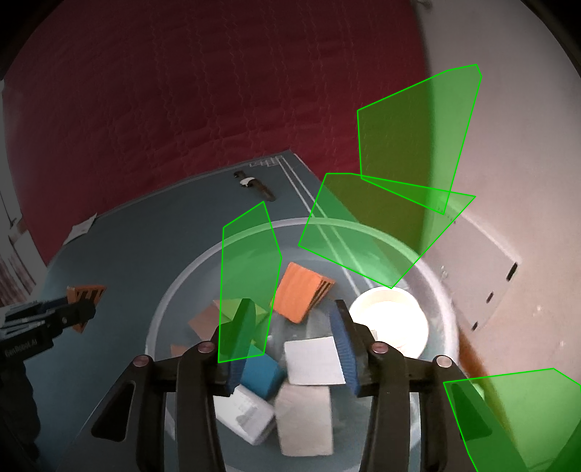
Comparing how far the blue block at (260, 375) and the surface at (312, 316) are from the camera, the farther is the surface at (312, 316).
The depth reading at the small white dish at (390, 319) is 14.0 cm.
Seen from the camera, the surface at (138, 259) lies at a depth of 28.7 cm.
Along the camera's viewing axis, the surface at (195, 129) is 49.1 cm out.
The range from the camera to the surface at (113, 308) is 21.1 cm.
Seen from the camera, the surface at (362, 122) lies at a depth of 54.7 cm.
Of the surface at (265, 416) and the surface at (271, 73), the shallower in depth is the surface at (265, 416).
